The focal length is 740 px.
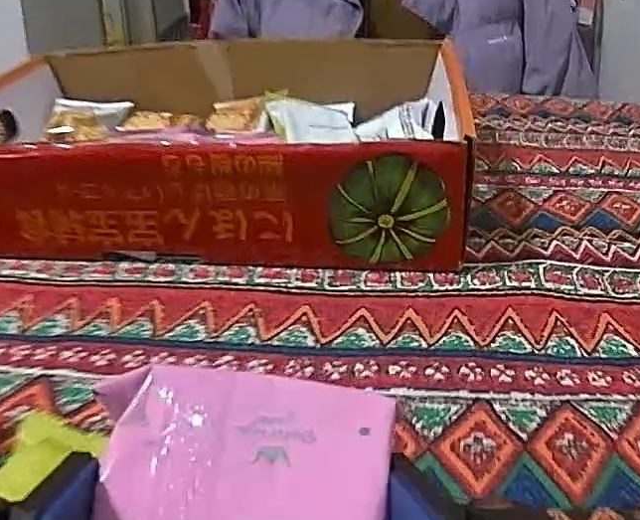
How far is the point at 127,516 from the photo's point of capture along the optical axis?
0.115 m

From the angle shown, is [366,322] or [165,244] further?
[165,244]

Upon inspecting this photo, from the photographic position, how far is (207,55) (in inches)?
21.75

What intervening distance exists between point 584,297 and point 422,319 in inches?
3.30

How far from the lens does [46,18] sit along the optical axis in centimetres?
280.4

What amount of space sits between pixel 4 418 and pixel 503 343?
0.212 meters

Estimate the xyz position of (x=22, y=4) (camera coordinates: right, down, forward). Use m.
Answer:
(-1.133, -1.011, 2.594)

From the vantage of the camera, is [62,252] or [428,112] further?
[428,112]

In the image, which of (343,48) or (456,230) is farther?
(343,48)

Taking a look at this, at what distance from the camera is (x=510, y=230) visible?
0.410 metres

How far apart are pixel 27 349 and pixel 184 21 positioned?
4687mm

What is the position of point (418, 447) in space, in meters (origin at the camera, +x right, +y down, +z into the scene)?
(0.036, 0.067, 0.260)

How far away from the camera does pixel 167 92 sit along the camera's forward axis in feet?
1.854

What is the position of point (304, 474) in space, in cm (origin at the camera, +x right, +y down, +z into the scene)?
(-0.2, 3.7, 12.3)

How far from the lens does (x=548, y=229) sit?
40.7 centimetres

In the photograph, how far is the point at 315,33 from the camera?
46.32 inches

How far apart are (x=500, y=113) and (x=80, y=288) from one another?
1.244ft

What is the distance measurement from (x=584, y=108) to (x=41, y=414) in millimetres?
521

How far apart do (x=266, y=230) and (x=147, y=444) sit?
245 millimetres

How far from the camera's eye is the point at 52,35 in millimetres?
2882

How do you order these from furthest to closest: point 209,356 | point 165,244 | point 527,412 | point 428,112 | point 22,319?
point 428,112
point 165,244
point 22,319
point 209,356
point 527,412

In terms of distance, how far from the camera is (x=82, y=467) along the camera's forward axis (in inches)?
4.61

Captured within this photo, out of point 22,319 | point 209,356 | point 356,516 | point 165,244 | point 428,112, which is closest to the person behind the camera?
point 356,516
